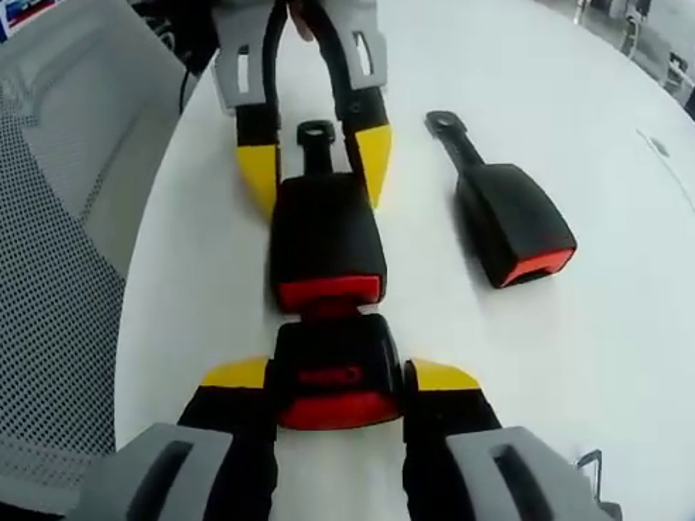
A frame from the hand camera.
(1) The surface at <417, 290> is how far from the surface at <461, 408>?
Solution: 0.078 m
(2) The surface at <182, 133> is how far from the surface at <243, 30>?
Solution: 0.148 m
(3) The surface at <401, 329> is how far from the surface at <180, 394>?
Solution: 0.114 m
(4) What's the depth to the surface at <401, 329>?
Solution: 0.138 m
